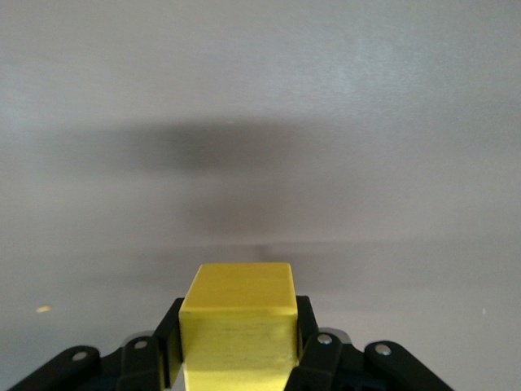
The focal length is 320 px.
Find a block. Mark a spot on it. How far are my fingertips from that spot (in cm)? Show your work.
Where the fingertips would meet: pixel (241, 311), depth ≈ 16.4 cm
Block: pixel (238, 314), depth ≈ 12.5 cm
Ahead = object depth - fingertip depth = 12.5 - 16.4 = -3.9 cm
Right of the fingertips ≈ 0.1 cm
Down from the fingertips ≈ -1.3 cm
Straight-line distance = √(ahead² + right² + down²) = √((-3.9)² + 0.1² + (-1.3)²) = 4.1 cm
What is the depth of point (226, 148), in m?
0.196
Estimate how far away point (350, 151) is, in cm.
19.2
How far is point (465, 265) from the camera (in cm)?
20.7
